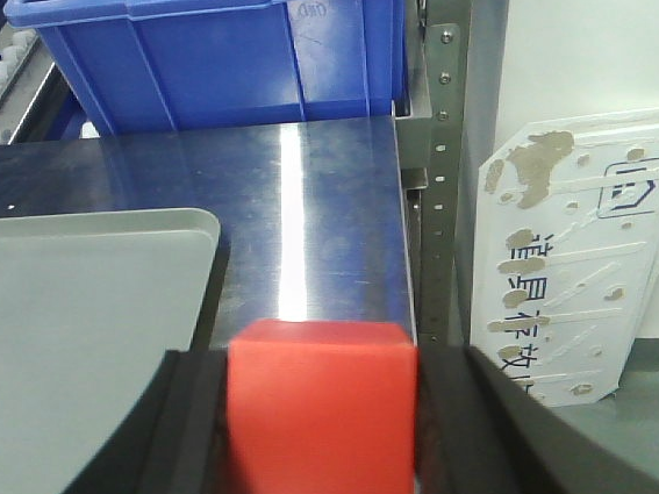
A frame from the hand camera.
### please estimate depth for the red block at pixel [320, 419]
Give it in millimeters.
98 millimeters.

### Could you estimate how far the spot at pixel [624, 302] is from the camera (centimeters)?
103.9 centimeters.

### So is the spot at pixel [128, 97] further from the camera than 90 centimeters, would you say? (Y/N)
N.

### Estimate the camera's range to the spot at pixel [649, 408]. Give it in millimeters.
1214 millimeters.

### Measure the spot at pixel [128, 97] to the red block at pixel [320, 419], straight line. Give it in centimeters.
54.0 centimeters.

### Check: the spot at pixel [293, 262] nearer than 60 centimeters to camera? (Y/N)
Y.

